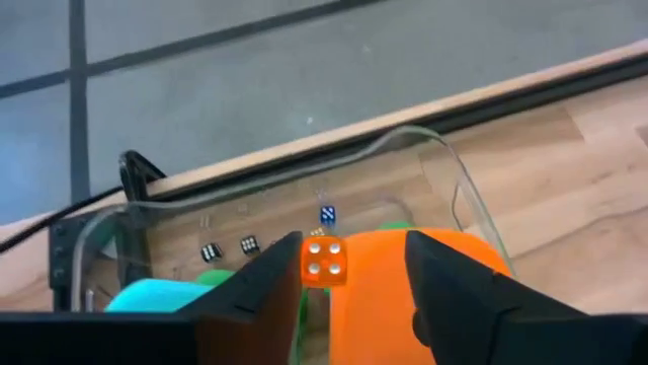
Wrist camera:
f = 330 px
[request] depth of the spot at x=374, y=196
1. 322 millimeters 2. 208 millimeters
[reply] 1
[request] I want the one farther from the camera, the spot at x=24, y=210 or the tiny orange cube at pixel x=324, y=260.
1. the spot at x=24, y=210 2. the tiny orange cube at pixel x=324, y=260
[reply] 1
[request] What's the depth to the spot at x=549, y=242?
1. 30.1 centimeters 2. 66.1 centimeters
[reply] 1
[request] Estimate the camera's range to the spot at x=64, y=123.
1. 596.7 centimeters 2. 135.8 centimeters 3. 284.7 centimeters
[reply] 2
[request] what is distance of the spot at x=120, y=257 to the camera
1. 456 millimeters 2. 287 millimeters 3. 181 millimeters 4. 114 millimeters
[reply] 2
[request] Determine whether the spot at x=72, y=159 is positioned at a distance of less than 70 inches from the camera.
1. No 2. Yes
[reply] 2
